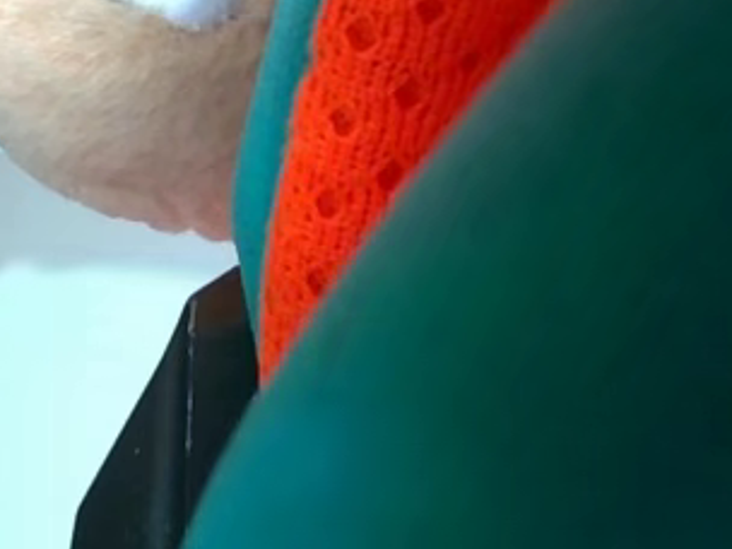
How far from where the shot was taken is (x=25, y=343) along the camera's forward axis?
1.134ft

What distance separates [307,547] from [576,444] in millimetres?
19

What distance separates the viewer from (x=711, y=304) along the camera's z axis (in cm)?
6.0

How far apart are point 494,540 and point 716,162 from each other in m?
0.03

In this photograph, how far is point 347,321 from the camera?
2.52 inches

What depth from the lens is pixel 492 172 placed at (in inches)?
2.36

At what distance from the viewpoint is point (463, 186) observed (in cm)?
6.1

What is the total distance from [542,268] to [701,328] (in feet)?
0.03

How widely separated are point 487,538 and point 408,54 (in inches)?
1.26

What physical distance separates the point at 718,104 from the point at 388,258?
0.85 inches

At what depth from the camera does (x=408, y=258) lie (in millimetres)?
62

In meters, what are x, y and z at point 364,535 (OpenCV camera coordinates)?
(0.000, 0.017, 0.063)

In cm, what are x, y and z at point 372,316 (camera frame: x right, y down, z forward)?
(0.0, 0.3, 6.2)

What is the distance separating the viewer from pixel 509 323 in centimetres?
5.9

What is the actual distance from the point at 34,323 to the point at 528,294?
1.062 feet

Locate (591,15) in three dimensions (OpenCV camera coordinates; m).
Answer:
(0.014, -0.016, 0.060)

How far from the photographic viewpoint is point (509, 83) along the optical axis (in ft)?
0.21

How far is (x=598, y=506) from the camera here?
0.204ft
